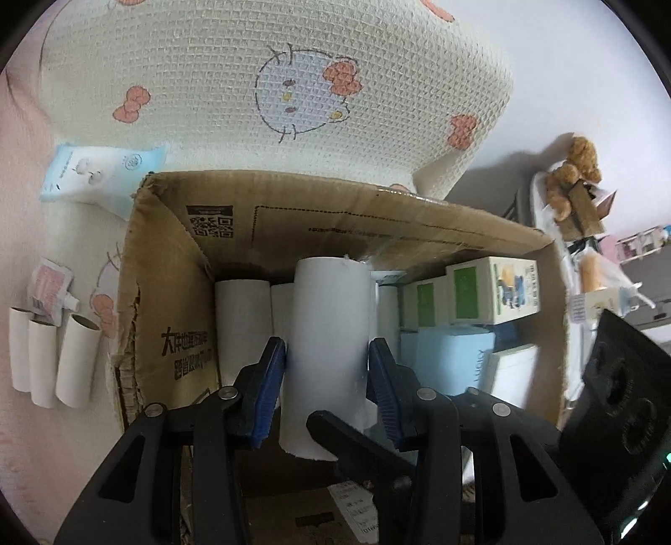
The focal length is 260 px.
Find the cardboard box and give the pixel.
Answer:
(167, 302)

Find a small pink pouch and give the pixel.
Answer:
(48, 287)

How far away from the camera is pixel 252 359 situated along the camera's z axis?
6.89 inches

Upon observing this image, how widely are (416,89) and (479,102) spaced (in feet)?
0.276

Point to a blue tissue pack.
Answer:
(100, 175)

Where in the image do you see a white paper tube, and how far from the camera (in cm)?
(331,348), 10.7 cm

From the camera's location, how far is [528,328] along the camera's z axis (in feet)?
0.632

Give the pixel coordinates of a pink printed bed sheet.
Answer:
[17, 217]

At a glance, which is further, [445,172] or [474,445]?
[445,172]

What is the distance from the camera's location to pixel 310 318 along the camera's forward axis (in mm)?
111

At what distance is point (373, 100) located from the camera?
0.231 metres

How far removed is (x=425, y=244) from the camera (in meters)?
0.159

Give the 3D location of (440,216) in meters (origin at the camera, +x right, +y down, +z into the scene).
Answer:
(0.058, -0.034, 0.127)

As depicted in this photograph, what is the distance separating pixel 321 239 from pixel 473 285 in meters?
0.121

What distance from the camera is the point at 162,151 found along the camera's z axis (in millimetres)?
236

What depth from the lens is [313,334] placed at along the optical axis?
0.357ft

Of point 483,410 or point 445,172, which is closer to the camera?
point 483,410

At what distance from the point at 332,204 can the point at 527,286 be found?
7.39 inches

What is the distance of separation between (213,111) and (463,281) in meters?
0.301

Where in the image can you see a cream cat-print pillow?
[268,84]

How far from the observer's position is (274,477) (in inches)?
7.88

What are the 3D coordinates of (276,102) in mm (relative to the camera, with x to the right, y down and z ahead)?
(-59, -190, 225)

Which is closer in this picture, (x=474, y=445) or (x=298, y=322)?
(x=474, y=445)
